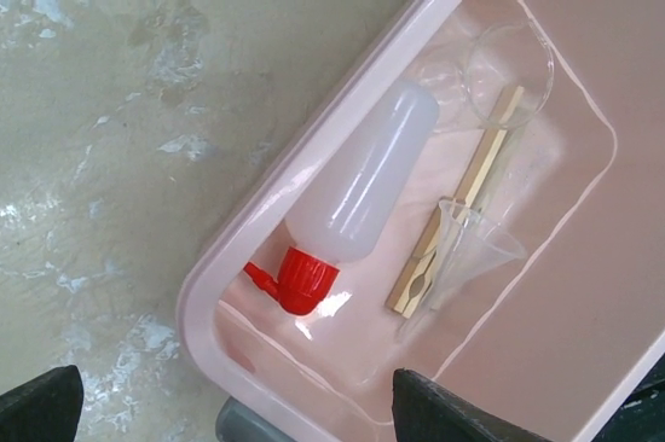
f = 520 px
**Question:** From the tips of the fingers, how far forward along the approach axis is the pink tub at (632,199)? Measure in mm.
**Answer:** 179 millimetres.

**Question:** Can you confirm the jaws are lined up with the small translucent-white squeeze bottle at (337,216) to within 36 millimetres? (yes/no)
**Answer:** No.

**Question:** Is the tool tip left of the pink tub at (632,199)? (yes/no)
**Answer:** Yes.

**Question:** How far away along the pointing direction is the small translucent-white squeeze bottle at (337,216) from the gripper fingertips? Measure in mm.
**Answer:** 154 millimetres.

